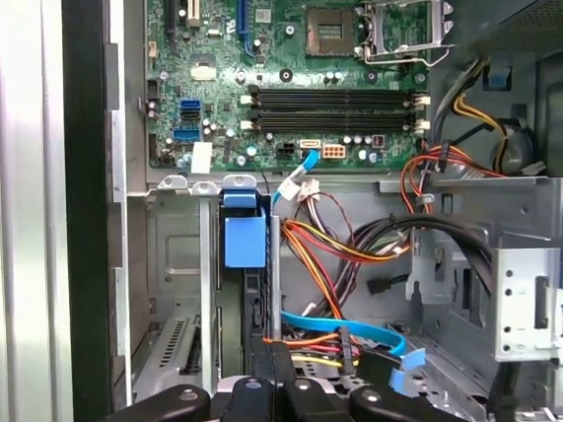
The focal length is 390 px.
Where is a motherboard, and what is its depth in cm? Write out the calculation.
Location: (261, 73)
Endpoints: (147, 69), (426, 69)
Size in pixels = 426 - 147 = 279 px
True size ~ 24.1 cm
Distance = focal length * true size / size in pixels = 390 * 24.1 / 279 = 33.7 cm
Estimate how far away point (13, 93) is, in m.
0.346
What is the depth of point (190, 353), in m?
0.273
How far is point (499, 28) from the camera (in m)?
0.263
